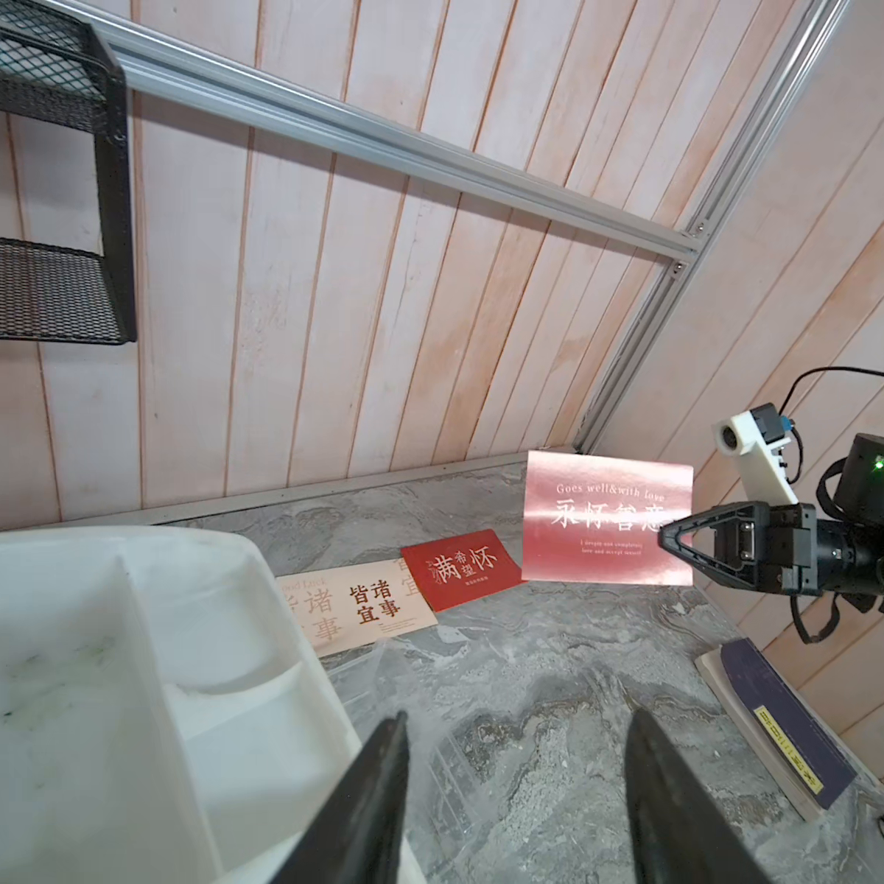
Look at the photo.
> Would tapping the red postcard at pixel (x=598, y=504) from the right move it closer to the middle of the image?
yes
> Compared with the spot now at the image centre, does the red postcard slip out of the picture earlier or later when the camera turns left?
earlier
